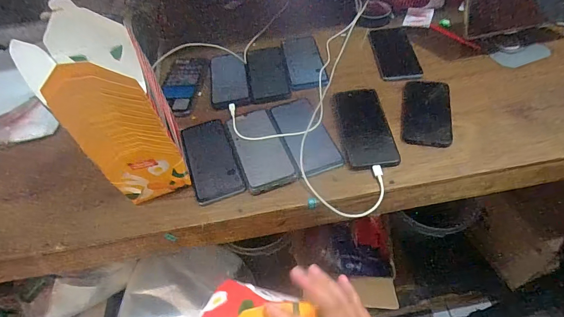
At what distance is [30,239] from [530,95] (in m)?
0.94

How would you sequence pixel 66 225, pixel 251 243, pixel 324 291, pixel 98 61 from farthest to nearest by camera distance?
pixel 251 243 > pixel 66 225 > pixel 98 61 > pixel 324 291

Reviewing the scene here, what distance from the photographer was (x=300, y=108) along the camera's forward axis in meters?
0.59

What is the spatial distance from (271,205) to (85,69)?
11.34 inches

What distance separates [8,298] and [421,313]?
1.11 metres

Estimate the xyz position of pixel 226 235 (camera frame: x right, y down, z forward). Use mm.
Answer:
(-81, 112, 501)

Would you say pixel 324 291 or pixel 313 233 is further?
pixel 313 233

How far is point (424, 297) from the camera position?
1.06 metres

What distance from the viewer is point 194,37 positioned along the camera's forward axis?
28.57 inches

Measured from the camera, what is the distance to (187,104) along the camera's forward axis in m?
0.63

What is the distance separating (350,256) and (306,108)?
0.44 m

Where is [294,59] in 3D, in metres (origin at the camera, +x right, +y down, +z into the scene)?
(0.024, -0.198, 0.680)

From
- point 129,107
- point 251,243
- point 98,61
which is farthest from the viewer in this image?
point 251,243

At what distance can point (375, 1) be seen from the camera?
0.75 metres

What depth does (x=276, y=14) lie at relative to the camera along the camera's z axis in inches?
29.94

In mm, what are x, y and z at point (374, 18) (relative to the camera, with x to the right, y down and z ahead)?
(204, -307, 751)

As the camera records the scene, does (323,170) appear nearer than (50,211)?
Yes

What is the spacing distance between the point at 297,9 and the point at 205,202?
0.49m

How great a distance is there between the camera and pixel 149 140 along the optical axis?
426mm

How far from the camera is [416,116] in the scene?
1.846 ft

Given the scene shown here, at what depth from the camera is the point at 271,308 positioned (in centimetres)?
29.8

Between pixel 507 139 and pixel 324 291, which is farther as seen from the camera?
pixel 507 139

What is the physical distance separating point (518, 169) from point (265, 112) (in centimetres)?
40.2
